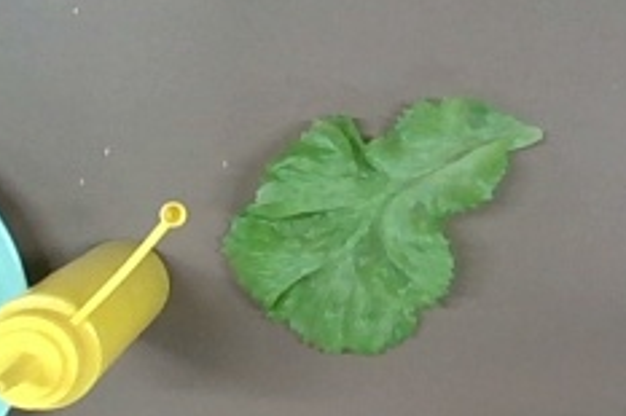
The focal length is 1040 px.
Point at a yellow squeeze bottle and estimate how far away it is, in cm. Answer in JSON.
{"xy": [49, 344], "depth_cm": 39.6}
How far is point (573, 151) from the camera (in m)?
0.549
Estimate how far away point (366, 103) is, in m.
0.539
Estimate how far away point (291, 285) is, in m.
0.541
